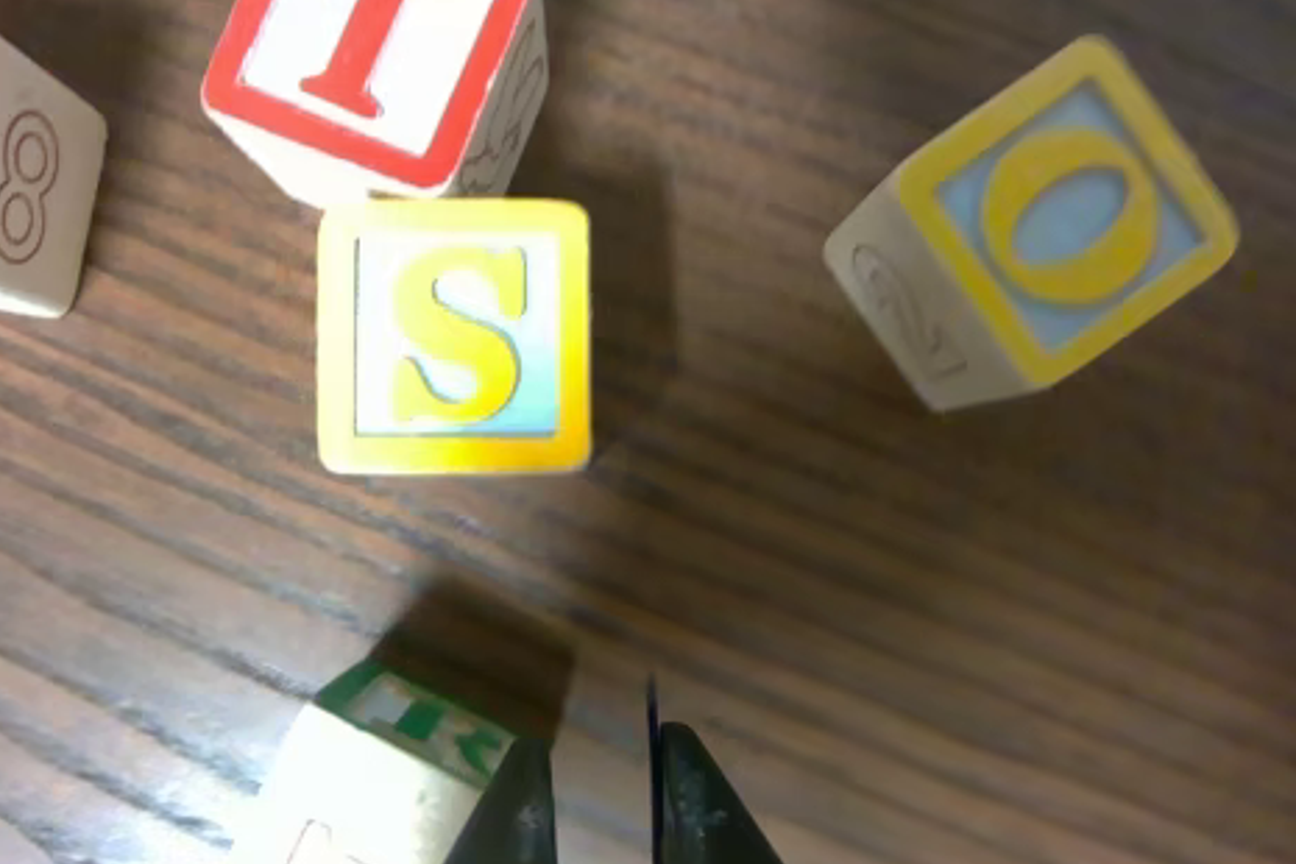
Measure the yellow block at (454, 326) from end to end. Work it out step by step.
True span ≈ 3.0 cm
Edges: (454, 202), (454, 472)
Span in pixels = 472 - 202 = 270 px
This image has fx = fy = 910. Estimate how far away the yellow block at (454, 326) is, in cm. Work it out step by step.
Distance from the camera = focal length · true span / span in pixels = 910 · 3.0 / 270 = 10.1 cm
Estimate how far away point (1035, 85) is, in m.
0.100
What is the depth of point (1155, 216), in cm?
9.9
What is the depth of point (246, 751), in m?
0.129
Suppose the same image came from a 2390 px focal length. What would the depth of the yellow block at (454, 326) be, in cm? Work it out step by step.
Distance from the camera = focal length · true span / span in pixels = 2390 · 3.0 / 270 = 26.6 cm
